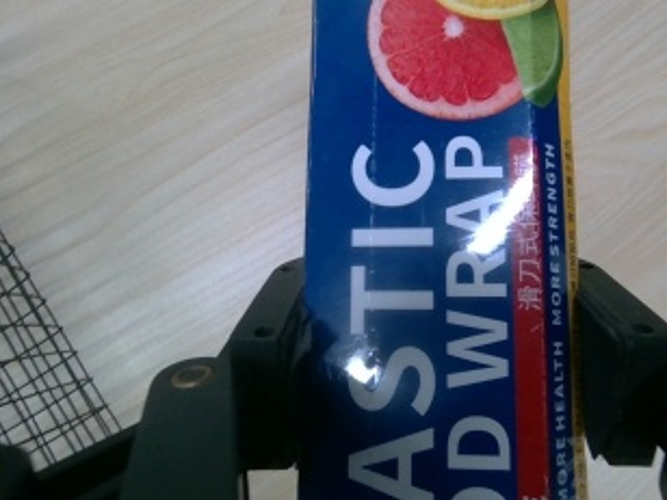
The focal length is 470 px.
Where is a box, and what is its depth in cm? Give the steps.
Position in the image: (438, 271)
Opposite edges: (306, 259), (577, 259)
Span in pixels = 577 − 306 = 271 px
Physical span ≈ 4.9 cm
Distance from the camera = focal length × physical span ÷ span in pixels = 470 × 4.9 ÷ 271 = 8.5 cm
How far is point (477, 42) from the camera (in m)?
0.090
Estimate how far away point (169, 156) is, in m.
0.249
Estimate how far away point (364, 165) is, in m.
0.087
